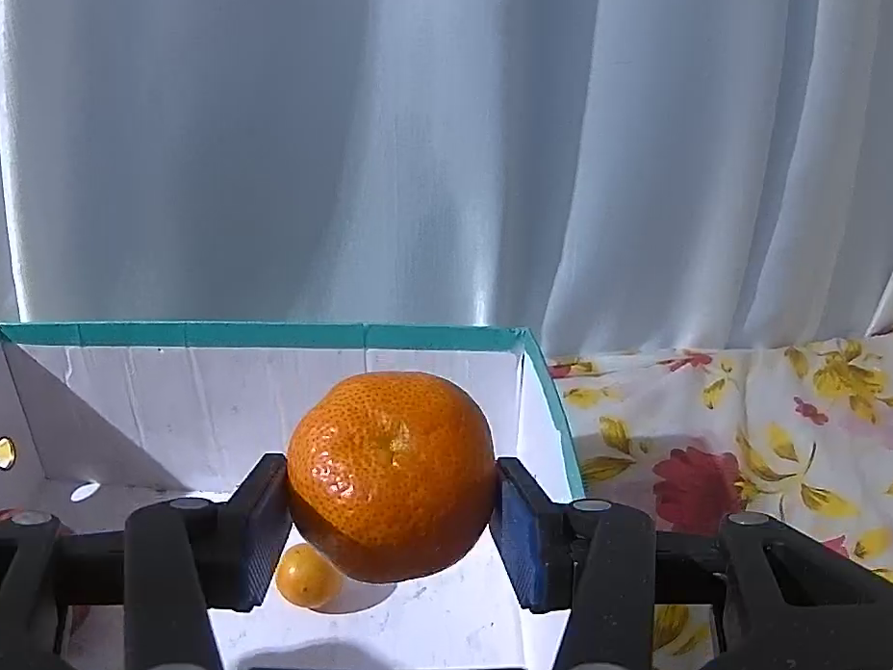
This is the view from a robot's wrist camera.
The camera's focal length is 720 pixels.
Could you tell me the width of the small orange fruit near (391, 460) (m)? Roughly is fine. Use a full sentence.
The real width of the small orange fruit near (391, 460) is roughly 0.04 m.

